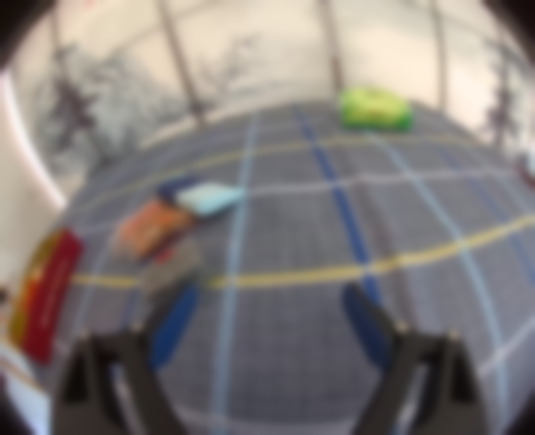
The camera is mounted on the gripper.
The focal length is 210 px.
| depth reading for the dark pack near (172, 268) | 14.8 cm |
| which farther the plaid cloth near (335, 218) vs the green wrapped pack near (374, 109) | the green wrapped pack |
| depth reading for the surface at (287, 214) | 20.0 cm |
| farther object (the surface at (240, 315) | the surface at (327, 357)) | the surface at (240, 315) |
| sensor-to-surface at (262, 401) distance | 9.3 cm |
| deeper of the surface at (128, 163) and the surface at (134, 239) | the surface at (128, 163) |
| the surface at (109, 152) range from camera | 66.4 cm |
